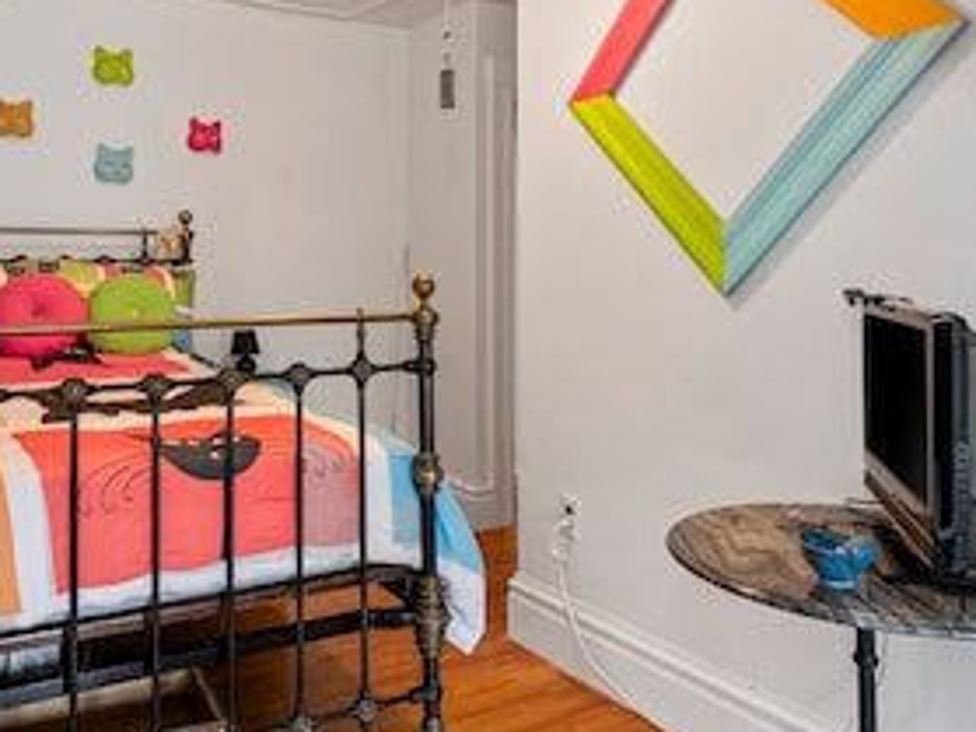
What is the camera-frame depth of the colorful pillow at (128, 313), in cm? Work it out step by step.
Opposite edges: (88, 312), (180, 312)
Physical size across the view ~ 30.0 cm
Size in the image = 180 - 88 = 92 px
Focal length ~ 890 px
Distance = focal length * physical size / size in the image = 890 * 30.0 / 92 = 290.2 cm
